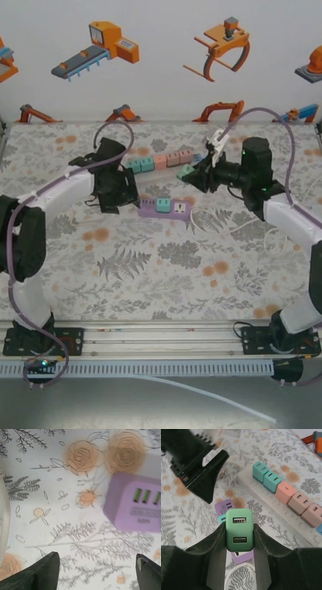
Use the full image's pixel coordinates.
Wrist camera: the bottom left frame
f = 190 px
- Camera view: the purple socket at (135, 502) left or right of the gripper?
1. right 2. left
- 1
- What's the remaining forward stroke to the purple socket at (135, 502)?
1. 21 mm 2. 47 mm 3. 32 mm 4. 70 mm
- 2
